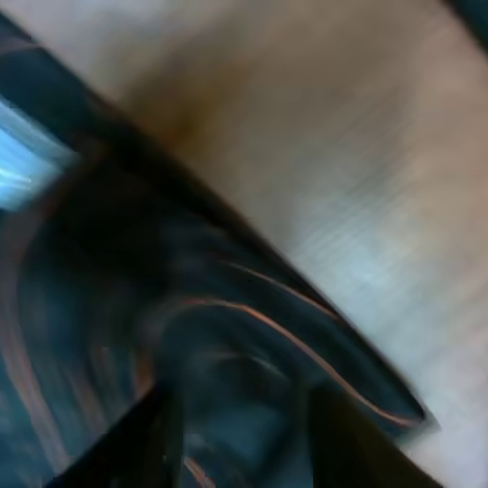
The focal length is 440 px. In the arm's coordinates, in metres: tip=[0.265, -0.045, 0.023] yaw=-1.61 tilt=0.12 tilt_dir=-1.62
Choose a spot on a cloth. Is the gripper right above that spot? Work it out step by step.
Cloth: pixel (45, 278)
Where the gripper would land: (230, 321)
Gap right in the image ≈ -0.048 m
Gap up in the image ≈ 0.015 m
Image right, in the arm's axes = (cos(yaw), sin(yaw)) = (cos(-1.61), sin(-1.61)) = (-0.039, -0.999)
Image up, in the arm's axes = (-sin(yaw), cos(yaw)) = (0.999, -0.039)
Move = gap right · image right + gap up · image up = -0.048 · (-0.039, -0.999) + 0.015 · (0.999, -0.039) = (0.017, 0.047) m
Target = tip + move = (0.265, -0.045) + (0.017, 0.047) = (0.282, 0.002) m
Length of the move = √(0.017² + 0.047²) = 0.050 m
Lined up (within 0.02 m)? 0.050 ≥ 0.02, so no
